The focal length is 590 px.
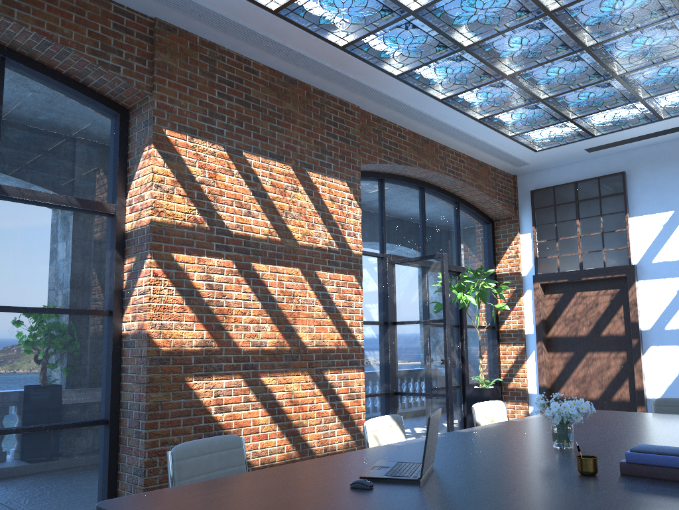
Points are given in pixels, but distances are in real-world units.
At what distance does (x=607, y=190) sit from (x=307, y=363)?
511 centimetres

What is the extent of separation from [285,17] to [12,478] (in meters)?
3.94

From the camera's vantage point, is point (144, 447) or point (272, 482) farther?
point (144, 447)

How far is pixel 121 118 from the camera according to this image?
4.76 m

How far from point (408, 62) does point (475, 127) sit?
74.4 inches

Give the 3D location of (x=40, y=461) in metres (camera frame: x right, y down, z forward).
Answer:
(-2.12, 1.29, 4.16)

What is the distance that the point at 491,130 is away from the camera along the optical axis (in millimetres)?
7139

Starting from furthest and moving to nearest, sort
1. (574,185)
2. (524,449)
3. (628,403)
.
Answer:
(574,185), (628,403), (524,449)

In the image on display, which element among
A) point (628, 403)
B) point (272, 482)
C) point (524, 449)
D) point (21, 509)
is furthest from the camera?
point (628, 403)

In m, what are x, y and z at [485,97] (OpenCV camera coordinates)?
(1.55, -1.92, 6.25)

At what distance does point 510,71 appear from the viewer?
5.66m

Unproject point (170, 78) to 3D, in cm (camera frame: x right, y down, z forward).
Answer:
(-134, -159, 468)

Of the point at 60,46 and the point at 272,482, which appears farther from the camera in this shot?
the point at 60,46

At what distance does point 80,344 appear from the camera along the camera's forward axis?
4445mm

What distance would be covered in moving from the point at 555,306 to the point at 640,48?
13.4 ft

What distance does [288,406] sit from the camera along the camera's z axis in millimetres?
5246

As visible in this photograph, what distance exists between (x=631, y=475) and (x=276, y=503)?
1.56m

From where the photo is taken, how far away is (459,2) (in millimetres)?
4526

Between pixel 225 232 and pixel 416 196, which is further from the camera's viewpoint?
pixel 416 196

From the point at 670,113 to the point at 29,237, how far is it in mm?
6722

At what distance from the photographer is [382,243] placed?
7198mm

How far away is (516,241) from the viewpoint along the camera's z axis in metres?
8.89

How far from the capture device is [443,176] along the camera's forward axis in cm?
768
